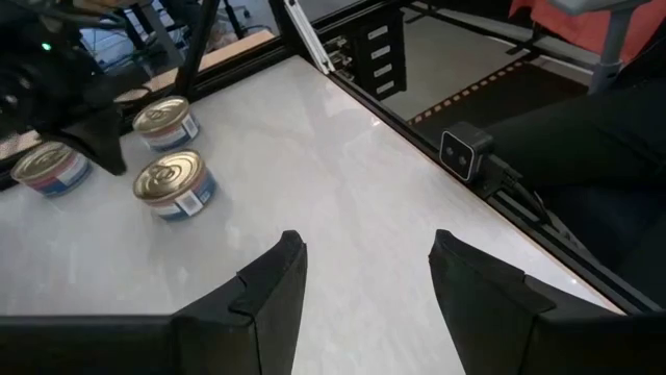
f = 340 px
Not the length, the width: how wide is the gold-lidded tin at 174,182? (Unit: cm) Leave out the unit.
7.3
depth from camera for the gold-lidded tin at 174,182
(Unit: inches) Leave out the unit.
14.8
